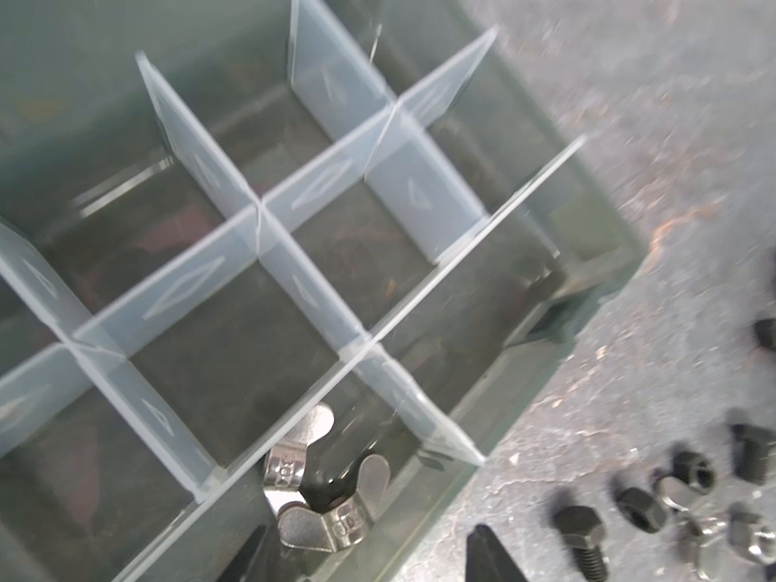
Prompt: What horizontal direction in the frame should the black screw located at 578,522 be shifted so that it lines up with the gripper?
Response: left

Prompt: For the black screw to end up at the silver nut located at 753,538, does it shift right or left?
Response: right

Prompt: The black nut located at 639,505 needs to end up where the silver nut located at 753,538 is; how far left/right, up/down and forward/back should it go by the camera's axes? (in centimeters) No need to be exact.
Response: 9 centimeters to the right, 3 centimeters down, 2 centimeters forward

